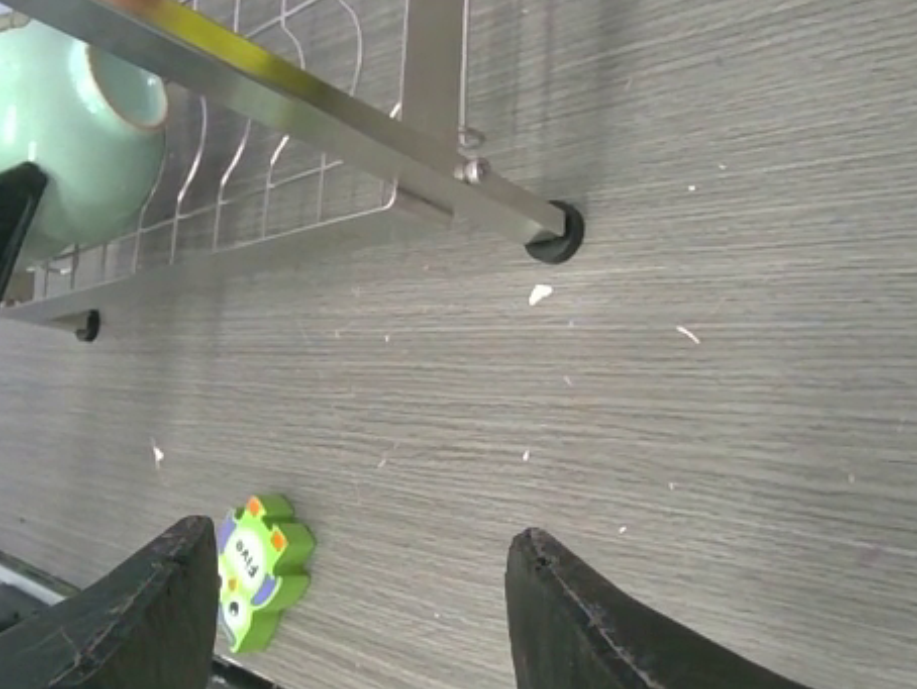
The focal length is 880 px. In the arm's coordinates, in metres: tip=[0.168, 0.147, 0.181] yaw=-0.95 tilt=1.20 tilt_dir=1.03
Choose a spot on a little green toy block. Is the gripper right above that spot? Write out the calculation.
Little green toy block: at (265, 542)
Spot straight below the gripper: (767, 556)
Error right in the picture ≈ -0.227 m
Error up in the picture ≈ 0.011 m
Picture right, in the arm's axes = (cos(yaw), sin(yaw)) = (cos(-0.95), sin(-0.95)) = (0.582, -0.813)
Picture up, in the arm's axes = (-sin(yaw), cos(yaw)) = (0.813, 0.582)
Move = error right * picture right + error up * picture up = -0.227 * (0.582, -0.813) + 0.011 * (0.813, 0.582) = (-0.123, 0.191) m
Goal = tip + move = (0.168, 0.147) + (-0.123, 0.191) = (0.045, 0.338) m
Distance to move = sqrt((-0.123)^2 + 0.191^2) = 0.227 m
Lined up (within 0.02 m)? 0.227 >= 0.02, so no
